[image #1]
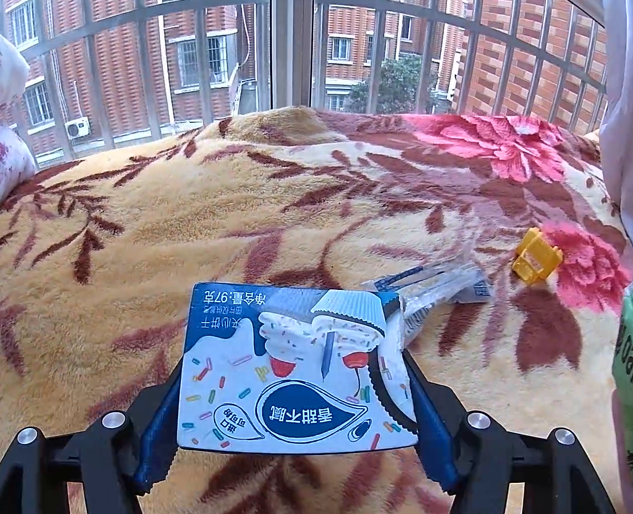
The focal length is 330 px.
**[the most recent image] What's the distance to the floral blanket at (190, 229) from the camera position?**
around 278mm

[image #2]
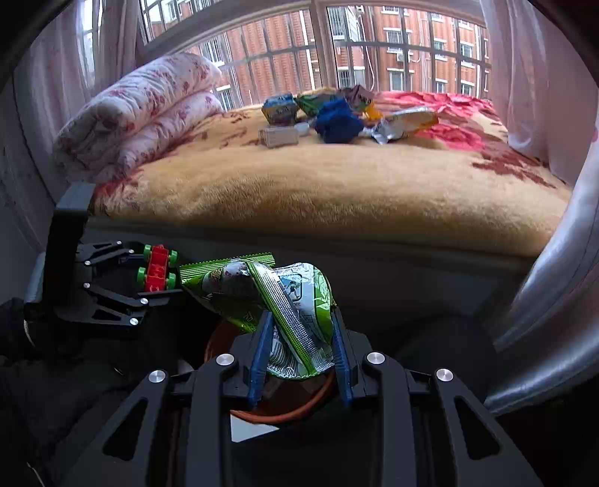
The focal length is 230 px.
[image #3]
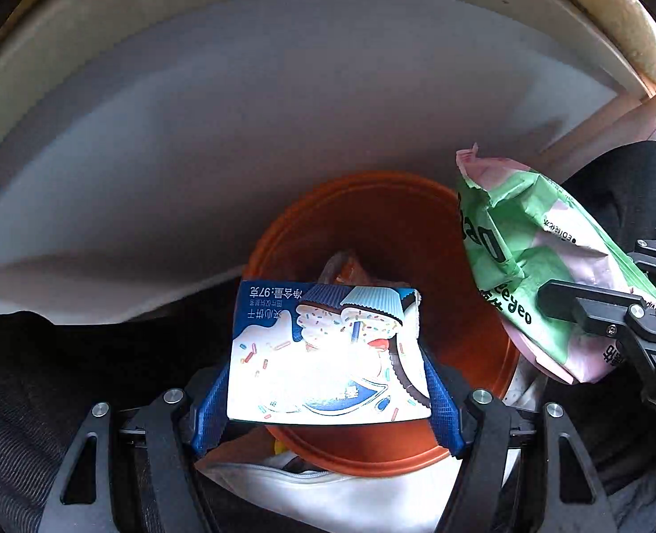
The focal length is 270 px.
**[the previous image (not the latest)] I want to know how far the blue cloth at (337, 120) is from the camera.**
around 333mm

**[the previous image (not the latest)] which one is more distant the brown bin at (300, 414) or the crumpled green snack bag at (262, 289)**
the brown bin

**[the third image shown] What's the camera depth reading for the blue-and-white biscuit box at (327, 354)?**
around 86mm

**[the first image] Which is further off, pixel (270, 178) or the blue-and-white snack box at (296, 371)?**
pixel (270, 178)

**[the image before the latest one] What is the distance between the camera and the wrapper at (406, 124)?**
around 339mm

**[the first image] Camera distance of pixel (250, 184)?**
around 337mm

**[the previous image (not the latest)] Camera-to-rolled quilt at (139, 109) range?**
around 387mm

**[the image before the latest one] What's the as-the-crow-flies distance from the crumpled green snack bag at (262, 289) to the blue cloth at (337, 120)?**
around 335mm

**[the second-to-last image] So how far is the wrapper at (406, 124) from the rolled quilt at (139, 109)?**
around 635mm

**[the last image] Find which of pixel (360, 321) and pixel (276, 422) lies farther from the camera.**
pixel (360, 321)

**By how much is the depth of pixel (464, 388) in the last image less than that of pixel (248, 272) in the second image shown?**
57mm

